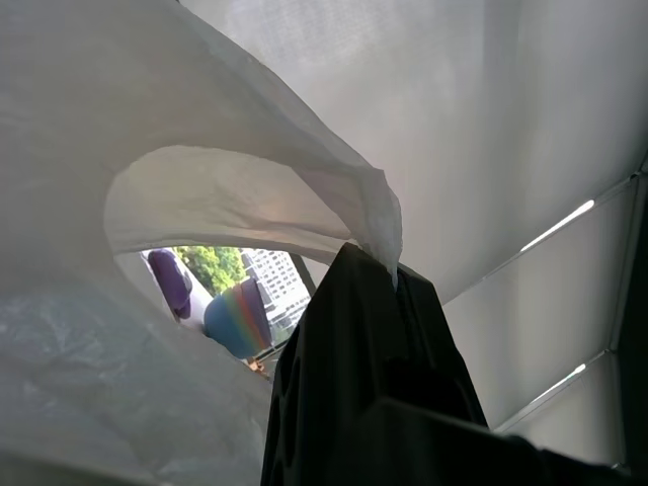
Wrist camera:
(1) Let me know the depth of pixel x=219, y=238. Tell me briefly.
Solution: The depth is 14.8 cm.
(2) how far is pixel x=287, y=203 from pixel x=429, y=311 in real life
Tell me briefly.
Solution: Just about 6.1 cm.
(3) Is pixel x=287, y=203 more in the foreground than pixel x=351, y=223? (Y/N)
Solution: N.
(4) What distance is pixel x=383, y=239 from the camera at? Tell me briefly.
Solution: Maybe 8.8 cm.
